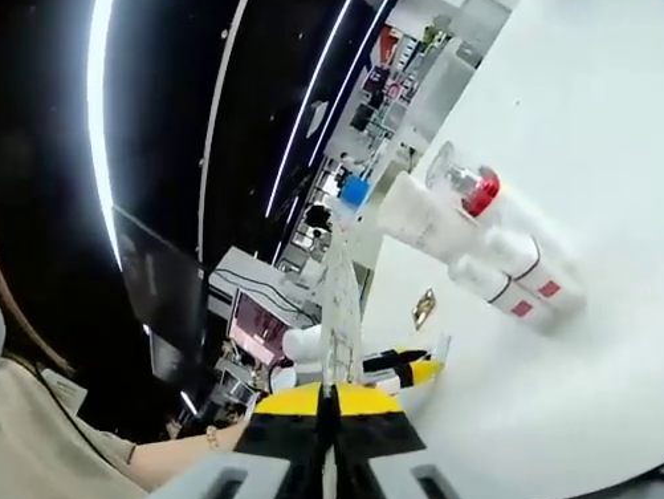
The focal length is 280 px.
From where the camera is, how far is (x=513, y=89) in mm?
442

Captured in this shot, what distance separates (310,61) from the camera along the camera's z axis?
144.77 inches

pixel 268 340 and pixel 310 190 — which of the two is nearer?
pixel 268 340

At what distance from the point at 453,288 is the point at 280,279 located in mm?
4102

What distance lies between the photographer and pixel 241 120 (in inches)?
126.95

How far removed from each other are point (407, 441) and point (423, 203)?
185mm

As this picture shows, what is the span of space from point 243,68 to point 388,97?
2545mm

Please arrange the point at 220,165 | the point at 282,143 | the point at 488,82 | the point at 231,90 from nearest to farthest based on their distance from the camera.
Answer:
the point at 488,82 → the point at 231,90 → the point at 220,165 → the point at 282,143

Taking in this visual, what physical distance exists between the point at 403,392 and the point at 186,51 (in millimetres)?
2675

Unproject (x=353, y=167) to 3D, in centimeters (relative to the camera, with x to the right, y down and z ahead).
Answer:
(42.4, -163.8, 542.5)

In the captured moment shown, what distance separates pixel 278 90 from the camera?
352.4cm

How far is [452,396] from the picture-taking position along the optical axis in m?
0.272

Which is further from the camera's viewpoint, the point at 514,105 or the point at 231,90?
the point at 231,90

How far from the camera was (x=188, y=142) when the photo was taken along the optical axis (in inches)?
98.95

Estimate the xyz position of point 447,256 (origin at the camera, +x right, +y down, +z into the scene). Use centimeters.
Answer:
(10.0, 0.6, 22.9)

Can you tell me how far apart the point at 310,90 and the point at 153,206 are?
3.260 metres

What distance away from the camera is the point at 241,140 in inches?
138.24

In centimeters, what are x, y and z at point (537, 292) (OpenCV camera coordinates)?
(15.4, 3.1, 16.6)

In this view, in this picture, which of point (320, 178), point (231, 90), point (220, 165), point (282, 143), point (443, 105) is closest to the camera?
point (443, 105)

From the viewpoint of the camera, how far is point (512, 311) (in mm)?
184

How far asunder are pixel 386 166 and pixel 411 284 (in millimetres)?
2200

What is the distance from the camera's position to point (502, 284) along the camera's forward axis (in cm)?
17.5
